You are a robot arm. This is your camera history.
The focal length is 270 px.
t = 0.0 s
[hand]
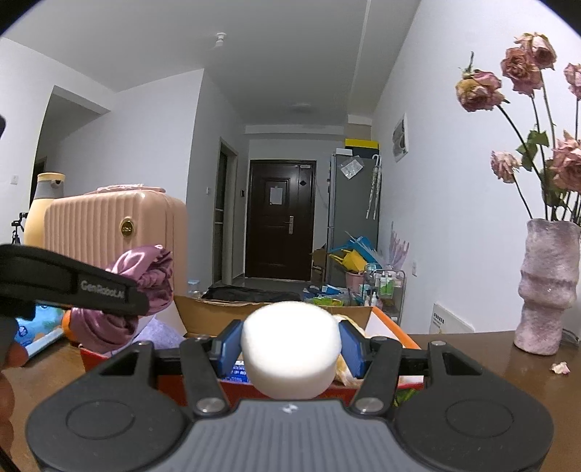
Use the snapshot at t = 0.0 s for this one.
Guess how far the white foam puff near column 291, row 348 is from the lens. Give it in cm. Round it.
12
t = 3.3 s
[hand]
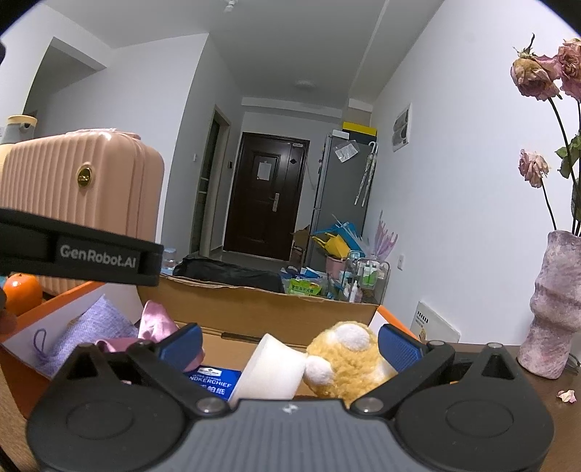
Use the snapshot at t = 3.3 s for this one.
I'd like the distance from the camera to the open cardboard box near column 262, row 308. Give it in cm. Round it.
31
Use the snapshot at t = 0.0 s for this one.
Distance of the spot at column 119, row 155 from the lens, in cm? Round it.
248
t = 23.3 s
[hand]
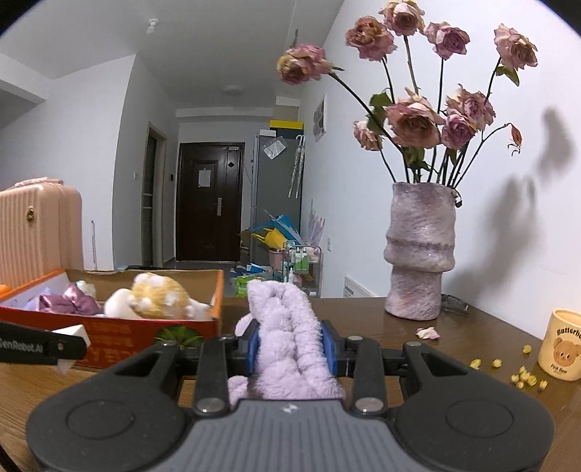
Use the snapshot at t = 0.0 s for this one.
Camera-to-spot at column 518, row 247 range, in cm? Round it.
64
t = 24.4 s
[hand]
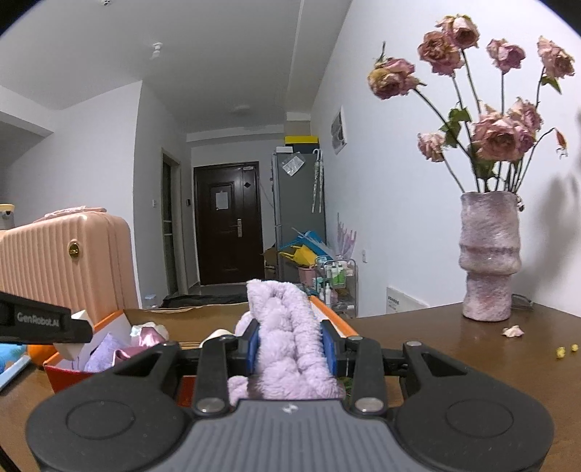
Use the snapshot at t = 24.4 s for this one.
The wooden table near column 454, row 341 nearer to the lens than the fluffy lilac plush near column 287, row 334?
No
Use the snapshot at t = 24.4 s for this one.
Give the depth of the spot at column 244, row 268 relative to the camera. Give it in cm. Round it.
465
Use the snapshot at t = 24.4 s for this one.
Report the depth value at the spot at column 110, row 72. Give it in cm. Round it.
175
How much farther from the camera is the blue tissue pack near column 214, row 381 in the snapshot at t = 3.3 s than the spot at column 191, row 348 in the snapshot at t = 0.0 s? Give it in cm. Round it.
10
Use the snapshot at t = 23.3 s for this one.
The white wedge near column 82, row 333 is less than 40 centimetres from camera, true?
Yes
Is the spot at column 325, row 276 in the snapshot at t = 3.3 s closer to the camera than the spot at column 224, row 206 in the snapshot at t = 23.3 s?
Yes
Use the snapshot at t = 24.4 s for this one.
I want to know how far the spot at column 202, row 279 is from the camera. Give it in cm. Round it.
459
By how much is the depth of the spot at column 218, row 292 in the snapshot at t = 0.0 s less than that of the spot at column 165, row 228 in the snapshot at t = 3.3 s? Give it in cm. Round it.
126
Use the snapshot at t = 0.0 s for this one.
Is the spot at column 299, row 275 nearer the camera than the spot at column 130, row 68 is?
No
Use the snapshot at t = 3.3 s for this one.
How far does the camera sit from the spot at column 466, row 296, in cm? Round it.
88
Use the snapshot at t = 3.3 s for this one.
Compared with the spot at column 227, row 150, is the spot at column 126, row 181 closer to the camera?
Yes
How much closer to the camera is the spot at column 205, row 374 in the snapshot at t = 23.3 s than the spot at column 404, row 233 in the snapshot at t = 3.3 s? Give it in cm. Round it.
157
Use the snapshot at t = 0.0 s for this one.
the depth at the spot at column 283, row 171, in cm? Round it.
448
